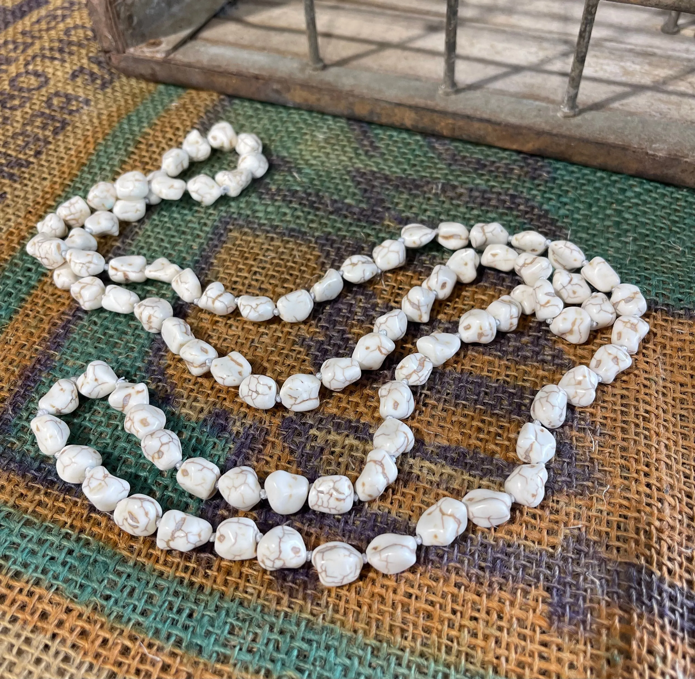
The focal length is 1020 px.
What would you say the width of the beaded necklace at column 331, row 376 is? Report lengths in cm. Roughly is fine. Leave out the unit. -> 14
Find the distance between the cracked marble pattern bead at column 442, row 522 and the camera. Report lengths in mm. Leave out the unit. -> 230
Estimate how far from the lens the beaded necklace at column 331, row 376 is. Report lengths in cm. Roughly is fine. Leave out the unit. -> 25
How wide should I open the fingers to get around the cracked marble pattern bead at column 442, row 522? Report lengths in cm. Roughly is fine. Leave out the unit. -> 1
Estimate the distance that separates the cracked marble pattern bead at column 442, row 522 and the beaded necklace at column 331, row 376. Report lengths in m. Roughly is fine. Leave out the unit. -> 0.05
